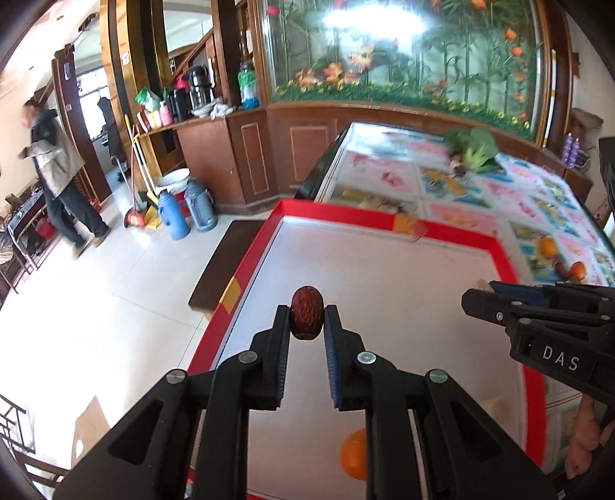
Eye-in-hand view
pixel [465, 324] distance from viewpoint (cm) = 15.9
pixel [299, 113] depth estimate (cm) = 115.4
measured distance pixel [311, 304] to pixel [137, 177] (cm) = 214.1
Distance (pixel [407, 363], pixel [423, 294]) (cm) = 6.7
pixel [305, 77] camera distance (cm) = 105.1
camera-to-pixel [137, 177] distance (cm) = 156.3
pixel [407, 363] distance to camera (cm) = 14.2
